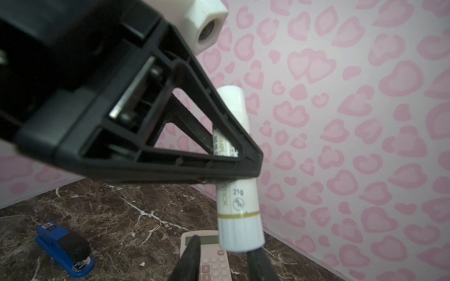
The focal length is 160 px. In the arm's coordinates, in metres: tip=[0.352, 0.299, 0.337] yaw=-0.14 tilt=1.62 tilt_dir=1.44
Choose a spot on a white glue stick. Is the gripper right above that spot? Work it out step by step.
White glue stick: pixel (239, 201)
Spot straight below the gripper: (221, 231)
Offset right in the image ≈ 0.004 m
Offset up in the image ≈ -0.001 m
Image right, in the arm's axes = (cos(yaw), sin(yaw)) = (cos(-0.14), sin(-0.14)) = (0.990, -0.140)
Image up, in the arm's axes = (-sin(yaw), cos(yaw)) = (0.140, 0.990)
Move = offset right × image right + offset up × image up = 0.004 × (0.990, -0.140) + (-0.001) × (0.140, 0.990) = (0.004, -0.002) m
Target = tip + move = (0.352, 0.299) + (0.004, -0.002) = (0.356, 0.297) m
Distance to move = √(0.004² + (-0.002)²) = 0.004 m
Lined up (within 0.02 m)? 0.004 < 0.02, so yes
